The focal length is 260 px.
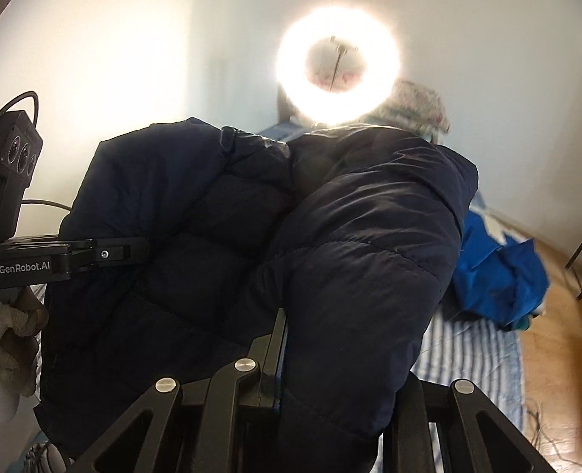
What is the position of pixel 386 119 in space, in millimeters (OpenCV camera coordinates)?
(440, -556, 1090)

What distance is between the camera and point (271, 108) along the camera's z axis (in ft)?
3.45

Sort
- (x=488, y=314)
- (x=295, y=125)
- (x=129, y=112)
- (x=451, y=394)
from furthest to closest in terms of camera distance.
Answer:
(x=295, y=125) > (x=129, y=112) > (x=488, y=314) > (x=451, y=394)

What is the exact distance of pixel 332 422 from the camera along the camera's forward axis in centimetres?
6.2

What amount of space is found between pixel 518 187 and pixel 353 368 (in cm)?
200.0

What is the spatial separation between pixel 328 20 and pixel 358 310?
0.62m

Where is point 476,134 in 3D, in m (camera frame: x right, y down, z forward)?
(1.157, -0.664, 1.261)

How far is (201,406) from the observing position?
0.06m

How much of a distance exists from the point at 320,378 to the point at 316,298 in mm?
30

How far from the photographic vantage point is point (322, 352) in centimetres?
7.7

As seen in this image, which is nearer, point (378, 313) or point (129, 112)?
point (378, 313)

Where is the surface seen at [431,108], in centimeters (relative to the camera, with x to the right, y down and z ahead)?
(61.1, -57.8, 93.9)

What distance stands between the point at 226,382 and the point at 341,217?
0.269 ft

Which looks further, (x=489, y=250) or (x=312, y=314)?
(x=489, y=250)

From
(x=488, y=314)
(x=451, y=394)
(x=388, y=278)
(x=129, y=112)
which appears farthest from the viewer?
(x=129, y=112)

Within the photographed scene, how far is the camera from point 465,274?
1.271ft

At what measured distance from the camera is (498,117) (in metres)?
1.12

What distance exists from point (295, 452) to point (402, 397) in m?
0.04

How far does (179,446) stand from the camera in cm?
5.1

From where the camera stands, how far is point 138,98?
464mm

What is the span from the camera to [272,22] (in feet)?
2.42

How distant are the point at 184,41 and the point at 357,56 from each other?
0.43 metres

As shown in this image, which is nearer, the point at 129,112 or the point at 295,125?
the point at 129,112
